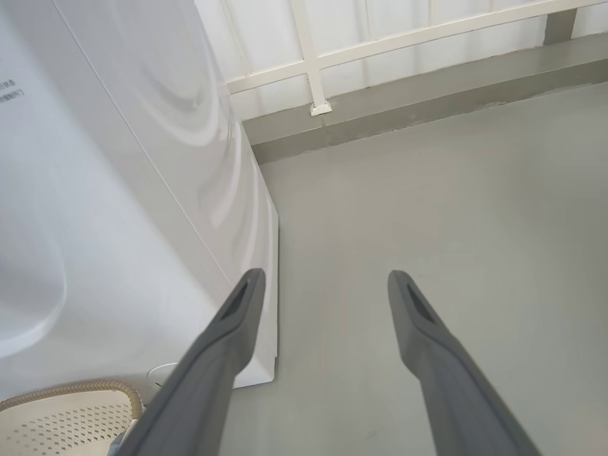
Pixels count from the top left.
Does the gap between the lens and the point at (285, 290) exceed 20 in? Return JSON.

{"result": true}

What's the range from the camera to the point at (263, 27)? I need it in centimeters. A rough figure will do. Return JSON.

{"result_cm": 90}

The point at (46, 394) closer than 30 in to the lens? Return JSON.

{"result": true}

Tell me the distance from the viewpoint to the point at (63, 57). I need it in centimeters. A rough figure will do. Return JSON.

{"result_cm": 20}

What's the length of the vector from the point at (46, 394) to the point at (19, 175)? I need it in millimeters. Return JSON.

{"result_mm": 345}

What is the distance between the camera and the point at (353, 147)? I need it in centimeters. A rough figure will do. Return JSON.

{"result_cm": 97}

